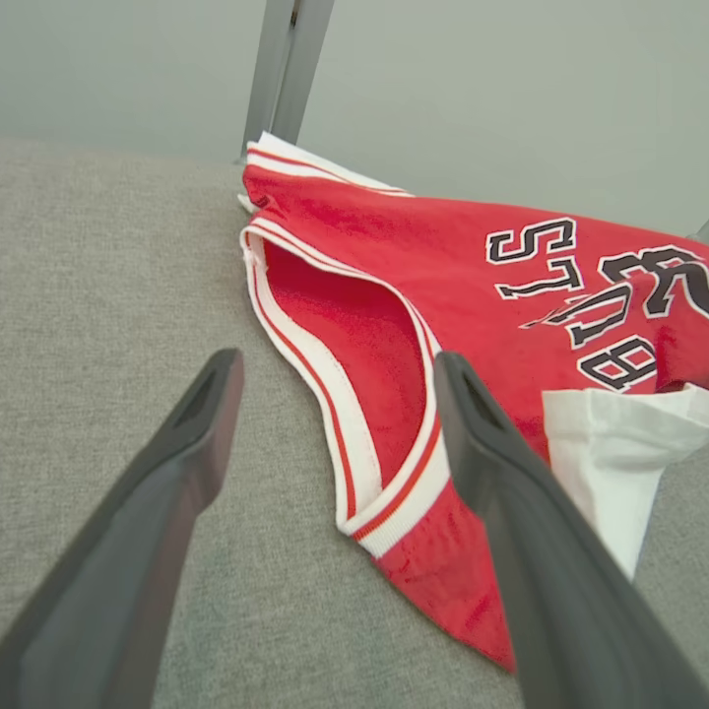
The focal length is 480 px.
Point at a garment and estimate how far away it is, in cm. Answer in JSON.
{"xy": [609, 321], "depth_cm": 26.5}
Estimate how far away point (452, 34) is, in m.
0.621
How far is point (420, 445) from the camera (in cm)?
19.0
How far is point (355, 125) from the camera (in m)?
0.677
